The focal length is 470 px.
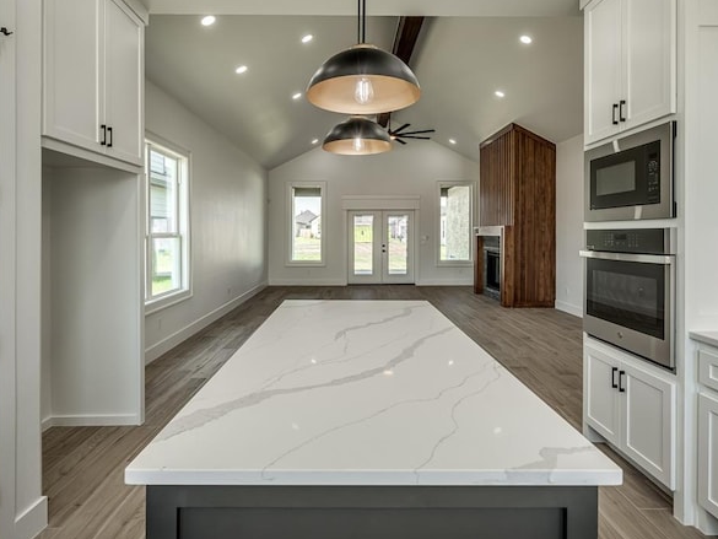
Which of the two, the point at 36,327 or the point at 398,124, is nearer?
the point at 36,327

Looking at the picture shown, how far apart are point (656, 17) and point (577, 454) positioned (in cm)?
215

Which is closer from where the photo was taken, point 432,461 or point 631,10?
point 432,461

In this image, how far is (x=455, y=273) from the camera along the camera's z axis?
11354 mm

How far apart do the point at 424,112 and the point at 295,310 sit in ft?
24.5

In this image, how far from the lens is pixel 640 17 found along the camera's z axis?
2.22 metres

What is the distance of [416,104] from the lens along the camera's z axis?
8.65 metres

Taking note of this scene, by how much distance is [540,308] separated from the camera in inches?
302

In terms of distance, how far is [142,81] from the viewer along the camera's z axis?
119 inches

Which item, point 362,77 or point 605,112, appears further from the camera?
point 605,112

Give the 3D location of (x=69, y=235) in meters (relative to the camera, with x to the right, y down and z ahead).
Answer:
(-1.84, -0.22, 3.01)

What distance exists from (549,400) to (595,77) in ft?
7.31

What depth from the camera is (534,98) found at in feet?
20.9

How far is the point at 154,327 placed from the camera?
15.3 feet

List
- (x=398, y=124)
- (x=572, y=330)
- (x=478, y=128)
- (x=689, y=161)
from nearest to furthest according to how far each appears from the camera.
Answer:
(x=689, y=161) → (x=572, y=330) → (x=478, y=128) → (x=398, y=124)

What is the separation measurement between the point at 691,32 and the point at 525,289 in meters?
6.10

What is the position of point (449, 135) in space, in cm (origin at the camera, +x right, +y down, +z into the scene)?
(193, -284, 995)

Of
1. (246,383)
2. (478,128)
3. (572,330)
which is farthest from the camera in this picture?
(478,128)

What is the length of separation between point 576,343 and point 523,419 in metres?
4.82

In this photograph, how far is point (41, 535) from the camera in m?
1.99

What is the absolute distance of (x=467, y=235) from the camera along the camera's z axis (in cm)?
1123

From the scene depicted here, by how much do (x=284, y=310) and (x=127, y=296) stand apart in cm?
124

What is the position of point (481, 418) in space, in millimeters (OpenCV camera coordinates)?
(264, 319, 1021)
